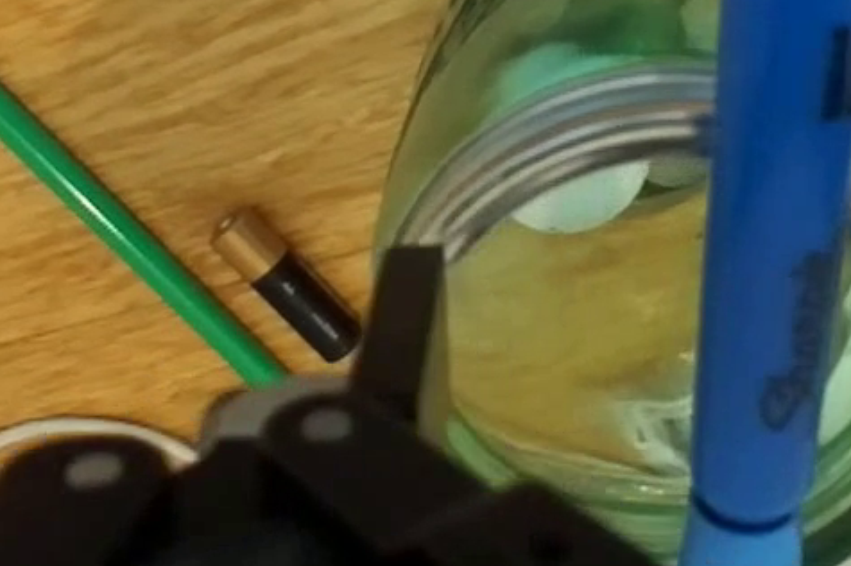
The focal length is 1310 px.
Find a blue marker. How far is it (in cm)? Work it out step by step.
Position in the image: (794, 183)
Edges: (710, 190), (849, 201)
Span in the image = √((849 - 710)² + (201 - 190)²) = 139 px
Physical span ≈ 1.6 cm
Distance from the camera = focal length × physical span / span in the image = 1310 × 1.6 / 139 = 15.1 cm
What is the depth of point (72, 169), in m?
0.346
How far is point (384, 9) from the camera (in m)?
0.333
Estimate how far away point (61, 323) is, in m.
0.370
